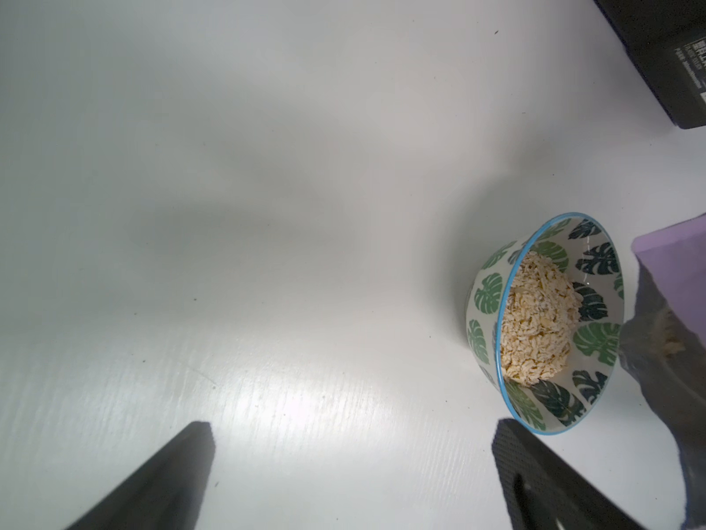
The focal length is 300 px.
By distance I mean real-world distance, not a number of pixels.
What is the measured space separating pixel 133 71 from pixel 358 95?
0.106m

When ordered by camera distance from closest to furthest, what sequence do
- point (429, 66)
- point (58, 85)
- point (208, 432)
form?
point (208, 432) → point (58, 85) → point (429, 66)

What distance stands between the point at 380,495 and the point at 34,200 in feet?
0.753

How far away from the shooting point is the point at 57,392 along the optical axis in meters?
0.121

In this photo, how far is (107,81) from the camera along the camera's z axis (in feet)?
0.397

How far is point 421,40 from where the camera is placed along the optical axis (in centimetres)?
18.1

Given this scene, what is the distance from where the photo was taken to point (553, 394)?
19.6 centimetres

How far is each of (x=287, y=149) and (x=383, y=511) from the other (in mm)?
217

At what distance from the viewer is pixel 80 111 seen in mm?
118

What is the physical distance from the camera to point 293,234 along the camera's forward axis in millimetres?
157

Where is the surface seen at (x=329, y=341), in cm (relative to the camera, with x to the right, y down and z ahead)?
(-1.3, 4.1, 16.9)

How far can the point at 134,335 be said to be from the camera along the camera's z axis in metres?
0.131

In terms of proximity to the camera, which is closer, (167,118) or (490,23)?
(167,118)

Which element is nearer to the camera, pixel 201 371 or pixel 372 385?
pixel 201 371

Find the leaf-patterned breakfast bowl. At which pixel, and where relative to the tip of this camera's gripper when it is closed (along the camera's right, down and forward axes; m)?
(484, 294), offset (0.075, -0.034, 0.074)

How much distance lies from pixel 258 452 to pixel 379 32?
228 millimetres

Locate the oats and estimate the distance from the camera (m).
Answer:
[534,321], 0.197 m

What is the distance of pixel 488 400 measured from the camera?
22.8 cm

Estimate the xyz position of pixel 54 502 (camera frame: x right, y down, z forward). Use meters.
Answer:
(-0.124, 0.093, 0.123)
